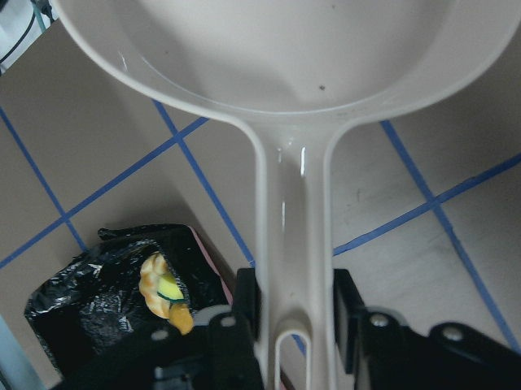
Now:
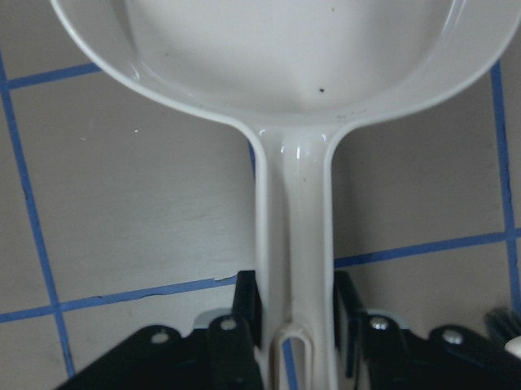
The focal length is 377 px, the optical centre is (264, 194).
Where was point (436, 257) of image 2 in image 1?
out of view
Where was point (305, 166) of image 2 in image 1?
moved
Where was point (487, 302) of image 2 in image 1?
out of view
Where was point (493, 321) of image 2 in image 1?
out of view
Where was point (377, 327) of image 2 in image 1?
on the gripper
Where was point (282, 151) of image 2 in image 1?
moved
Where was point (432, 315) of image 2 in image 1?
out of view
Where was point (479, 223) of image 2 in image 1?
out of view
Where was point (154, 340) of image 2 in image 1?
on the gripper
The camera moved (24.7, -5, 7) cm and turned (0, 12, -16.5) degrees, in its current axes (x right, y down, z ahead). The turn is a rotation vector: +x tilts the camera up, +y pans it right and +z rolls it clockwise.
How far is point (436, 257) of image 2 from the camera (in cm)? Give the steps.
In image 1: out of view, so can't triangulate
Depth ≈ 37.7 cm
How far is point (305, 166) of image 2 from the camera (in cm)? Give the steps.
In image 1: it moved, so can't triangulate
Depth ≈ 15.0 cm
